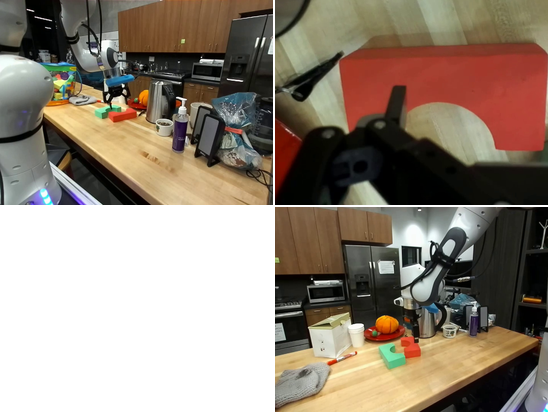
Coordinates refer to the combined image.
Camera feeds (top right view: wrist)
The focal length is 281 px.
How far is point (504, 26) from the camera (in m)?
0.222
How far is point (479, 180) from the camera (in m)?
0.076
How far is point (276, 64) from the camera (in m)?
0.265
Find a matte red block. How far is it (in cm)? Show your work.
Position in the image: (462, 78)
Edges: (343, 97), (545, 97)
Span in pixels = 545 - 343 = 202 px
Physical span ~ 15.1 cm
Depth = focal length * physical span / span in pixels = 281 * 15.1 / 202 = 21.0 cm
